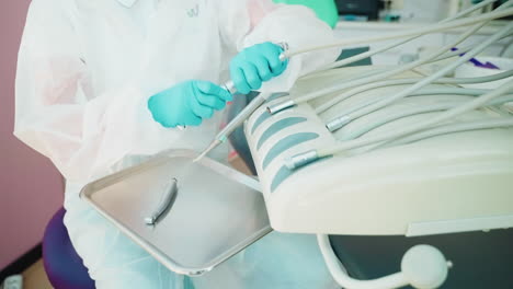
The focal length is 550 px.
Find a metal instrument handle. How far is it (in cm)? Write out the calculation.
Position in the image: (163, 204)
Endpoints: (149, 224), (177, 180)
Span in pixels = sqrt((177 - 149)^2 + (224 - 180)^2) = 52 px
Real span ≈ 8.4 cm
Depth = focal length * real span / span in pixels = 550 * 8.4 / 52 = 88.8 cm
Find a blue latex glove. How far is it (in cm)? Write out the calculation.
Position in the image: (187, 103)
Endpoints: (150, 111), (230, 94)
Span in pixels = sqrt((230 - 150)^2 + (111 - 94)^2) = 82 px
Real span ≈ 14.1 cm
Depth = focal length * real span / span in pixels = 550 * 14.1 / 82 = 94.6 cm
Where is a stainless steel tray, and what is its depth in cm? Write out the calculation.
Position in the image: (192, 211)
Endpoints: (82, 192), (269, 224)
Span in pixels = sqrt((269 - 82)^2 + (224 - 192)^2) = 190 px
Real span ≈ 30.4 cm
Depth = focal length * real span / span in pixels = 550 * 30.4 / 190 = 88.0 cm
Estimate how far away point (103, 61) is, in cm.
108.9
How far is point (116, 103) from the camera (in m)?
0.96
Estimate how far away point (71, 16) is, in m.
1.06
